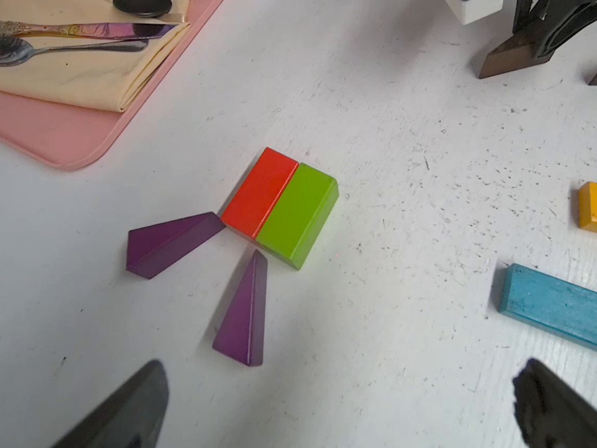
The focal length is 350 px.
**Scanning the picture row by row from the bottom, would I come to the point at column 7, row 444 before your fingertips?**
yes

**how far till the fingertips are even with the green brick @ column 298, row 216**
138 mm

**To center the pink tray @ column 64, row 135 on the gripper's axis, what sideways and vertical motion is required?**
left: 244 mm; down: 25 mm

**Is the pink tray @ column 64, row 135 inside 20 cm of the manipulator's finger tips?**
no

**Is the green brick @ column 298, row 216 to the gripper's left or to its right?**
left

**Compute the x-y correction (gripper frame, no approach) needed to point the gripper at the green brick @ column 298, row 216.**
left: 28 mm; down: 43 mm

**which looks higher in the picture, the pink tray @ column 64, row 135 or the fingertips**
the pink tray @ column 64, row 135

